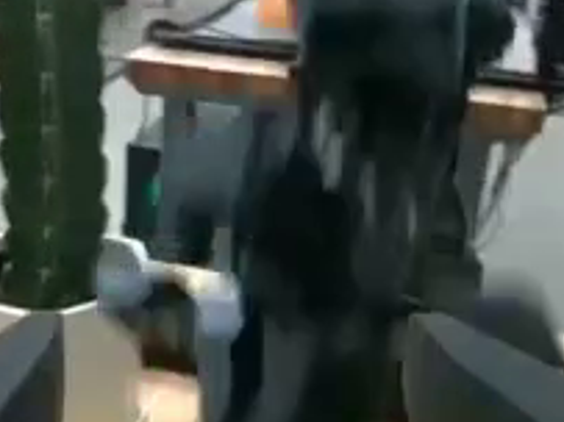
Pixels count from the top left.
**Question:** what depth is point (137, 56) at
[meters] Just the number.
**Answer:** 1.739

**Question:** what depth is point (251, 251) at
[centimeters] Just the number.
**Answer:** 29.8

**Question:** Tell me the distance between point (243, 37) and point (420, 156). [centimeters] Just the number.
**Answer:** 164.7

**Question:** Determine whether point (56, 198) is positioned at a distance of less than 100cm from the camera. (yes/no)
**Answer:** yes

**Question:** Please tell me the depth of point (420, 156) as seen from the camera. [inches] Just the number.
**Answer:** 11.4

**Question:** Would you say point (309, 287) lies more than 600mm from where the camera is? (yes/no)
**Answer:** no

